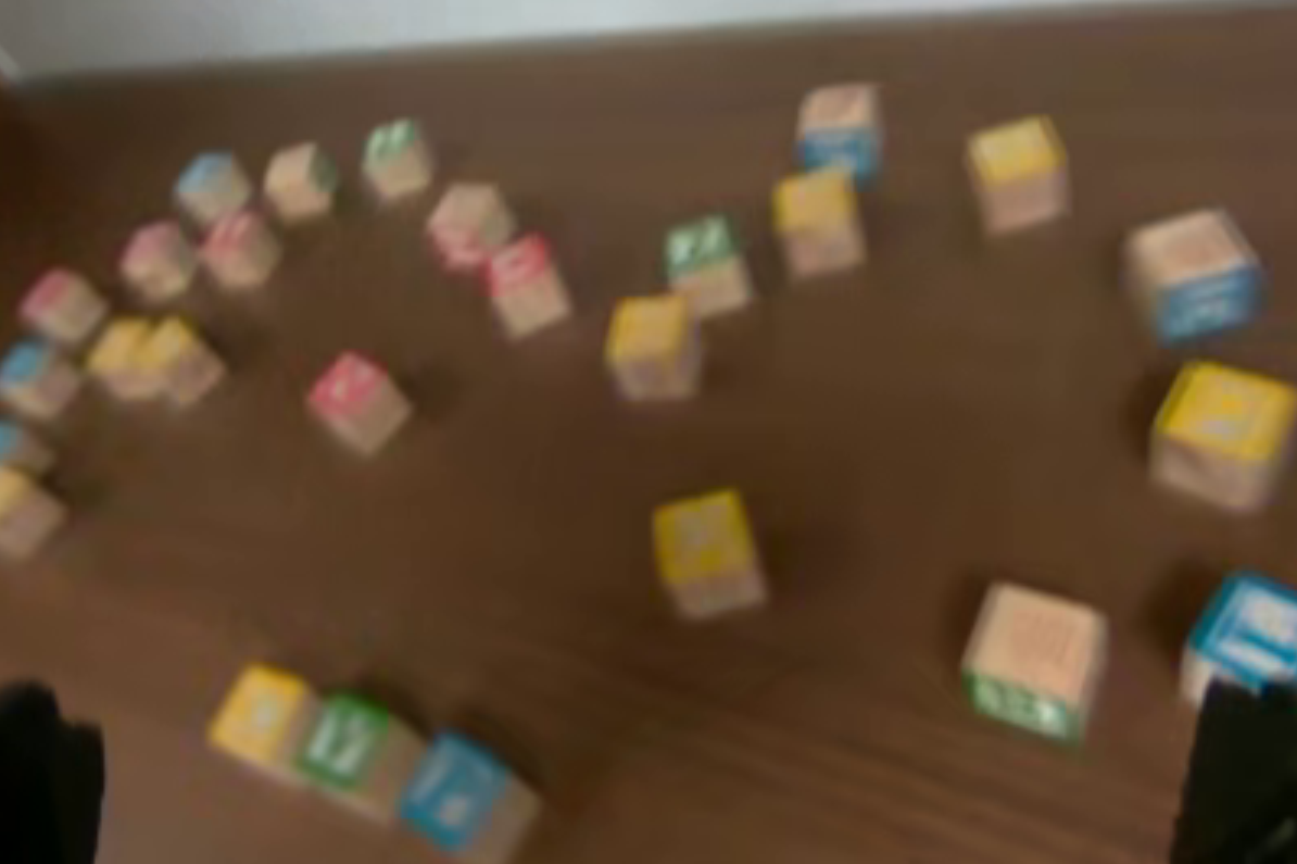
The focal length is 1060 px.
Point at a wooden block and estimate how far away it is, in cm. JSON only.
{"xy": [1034, 653], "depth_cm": 31.0}
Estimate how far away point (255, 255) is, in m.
0.636
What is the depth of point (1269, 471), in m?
0.339
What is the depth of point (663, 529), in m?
0.384
